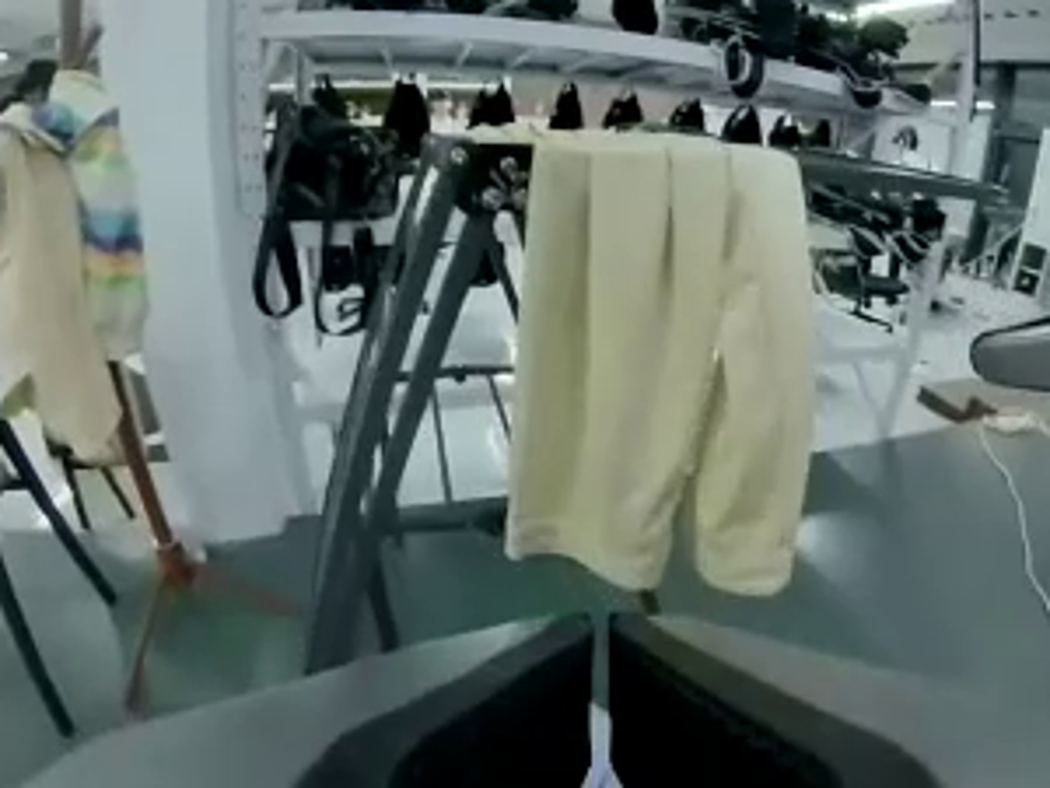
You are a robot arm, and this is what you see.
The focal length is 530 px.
Measured from the camera, the cloth located at (666, 369) is 44.0 centimetres away.
The width across the cloth located at (666, 369) works out to 25.1 centimetres.
